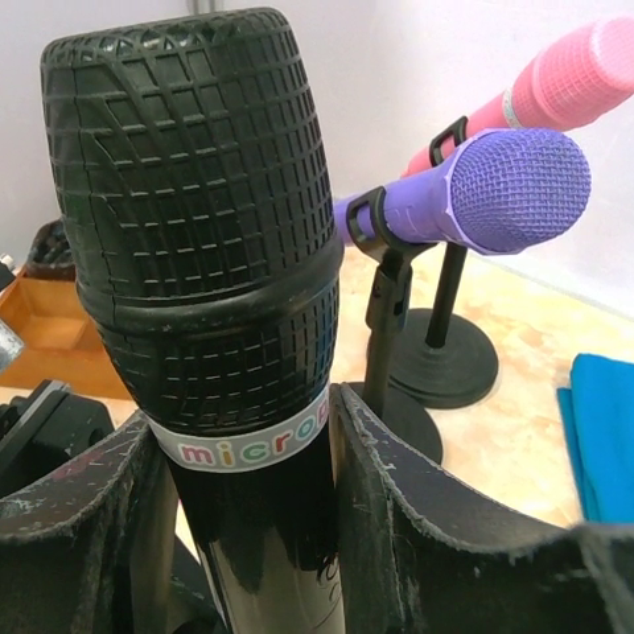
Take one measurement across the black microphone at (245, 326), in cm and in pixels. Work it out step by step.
True size ≈ 3.5 cm
Edges: (109, 354), (337, 308)
Apparent size = √((337 - 109)² + (354 - 308)²) = 233 px
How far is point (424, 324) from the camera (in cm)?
49.1
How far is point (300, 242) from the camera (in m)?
0.078
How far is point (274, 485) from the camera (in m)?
0.101
